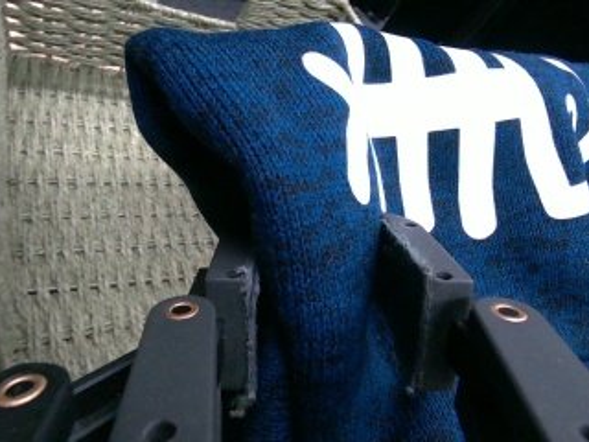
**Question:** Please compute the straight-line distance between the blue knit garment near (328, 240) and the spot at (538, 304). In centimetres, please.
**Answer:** 12.2 centimeters.

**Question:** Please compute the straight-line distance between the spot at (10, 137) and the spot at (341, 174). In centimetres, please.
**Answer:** 26.8 centimeters.

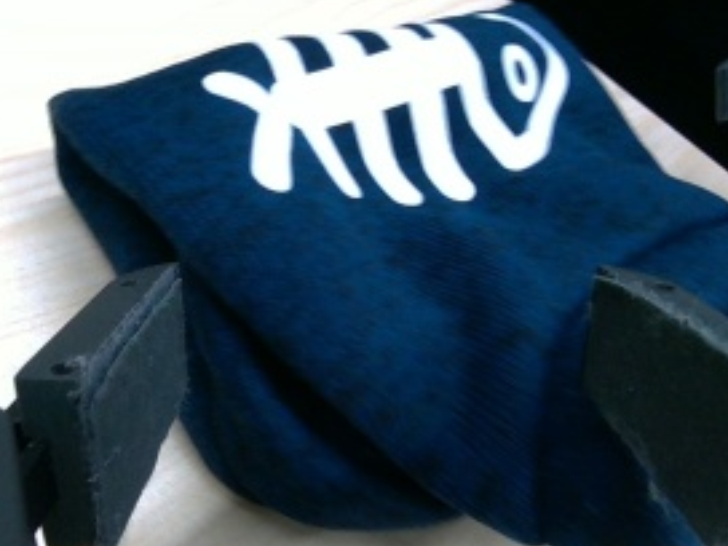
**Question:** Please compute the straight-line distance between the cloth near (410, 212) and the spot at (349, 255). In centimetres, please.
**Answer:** 3.4 centimeters.

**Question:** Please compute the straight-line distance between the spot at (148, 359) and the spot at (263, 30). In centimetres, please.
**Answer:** 21.5 centimeters.

